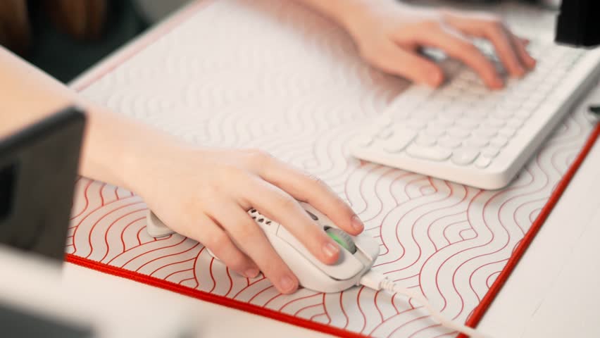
Q: Any idea how far the mouse button at (332, 270) is from the white computer mouse at (303, 259)? I need it in cm.
A: 1.6
Q: Tell me the distance from the camera to the mouse button at (332, 270). I need it in cm.
A: 53.3
Q: Can you tell me whether the white computer mouse or the keyboard key at (428, 152) is the bigger object?
A: white computer mouse
